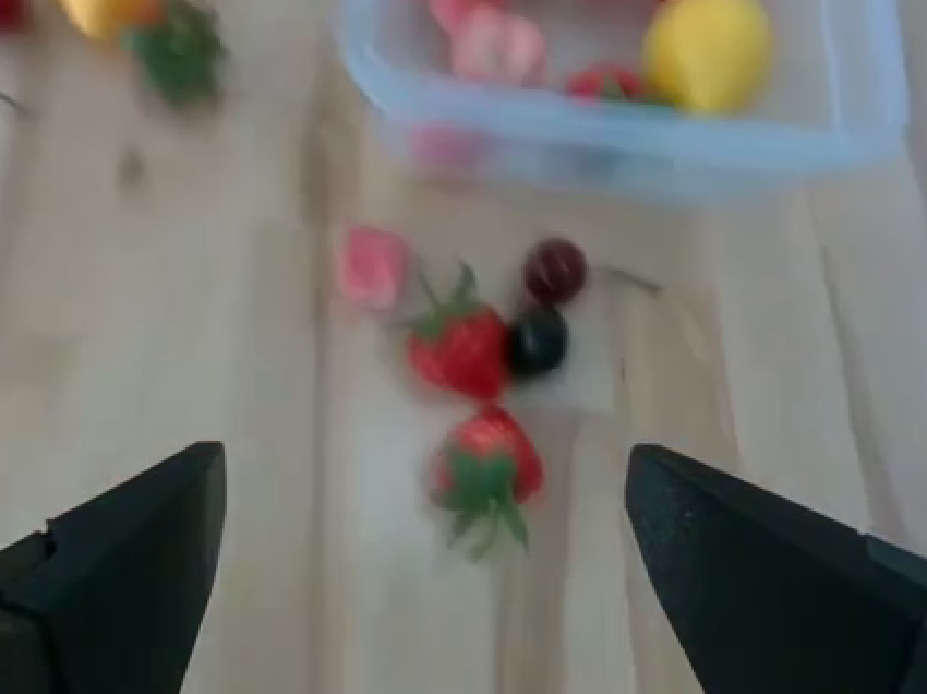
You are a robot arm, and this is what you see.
Operator: Gripper tips nearest to the container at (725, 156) or the yellow lemon at (712, 27)?
Robot: The container
Operator: Find the left/right offset of the strawberry at (459, 332) relative to the tips of the gripper. Report lengths in centimeters.
Robot: Right: 1.8 cm
Operator: Estimate how much forward motion is left before the fingertips draw level with the strawberry at (459, 332). Report lengths in centimeters.
Robot: 11.2 cm
